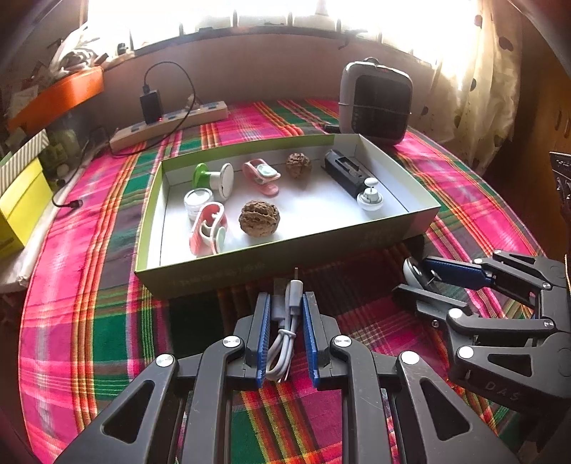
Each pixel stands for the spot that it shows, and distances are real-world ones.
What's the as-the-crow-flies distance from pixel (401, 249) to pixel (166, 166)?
24.6 cm.
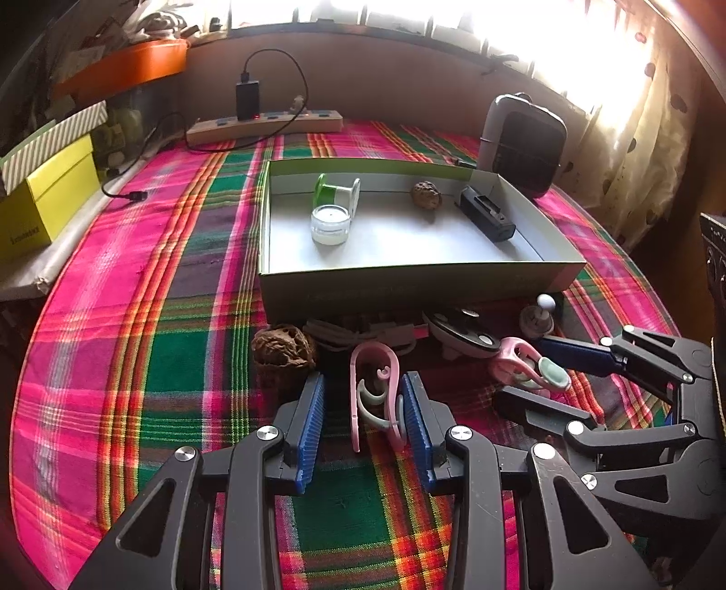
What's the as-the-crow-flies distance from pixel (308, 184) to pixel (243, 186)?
7.0 cm.
